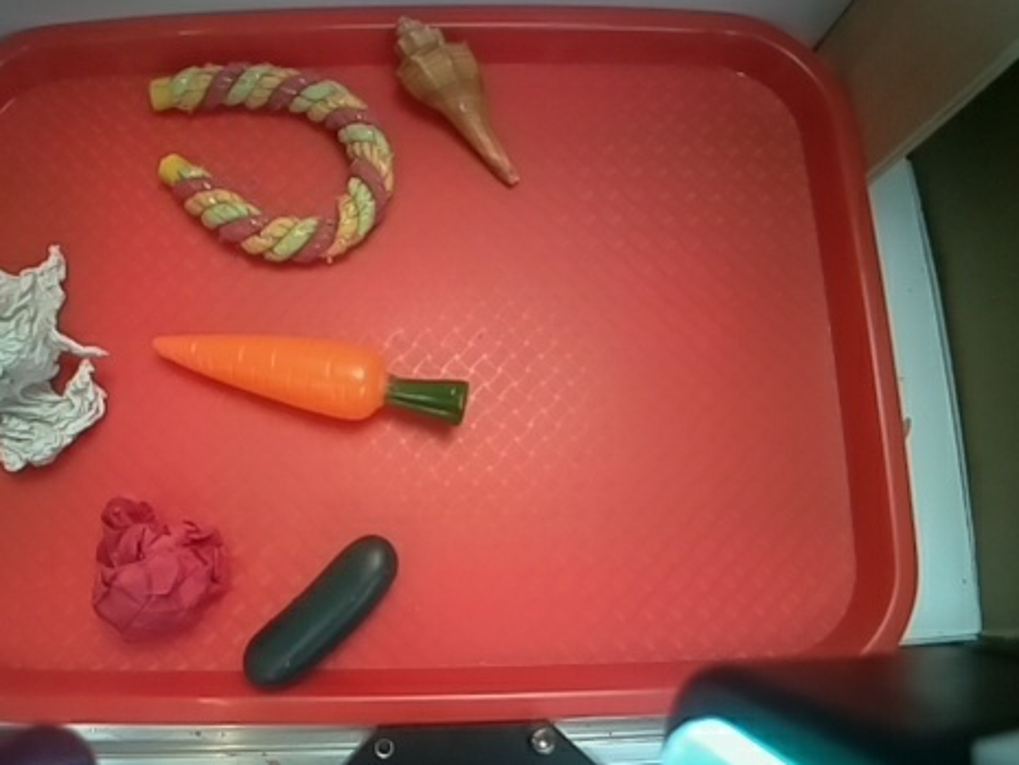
The distance of the red tray near x=680, y=384 from the orange carrot near x=310, y=375 is about 0.15 m.
Of the dark red paper ball near x=158, y=571 and the shell near x=454, y=88, the shallower in depth is the dark red paper ball.
Edge to edge, the dark green pickle near x=323, y=610 spans 0.02 m.
The vector from the dark green pickle near x=323, y=610 to the white paper near x=12, y=360 has a length of 0.15 m.
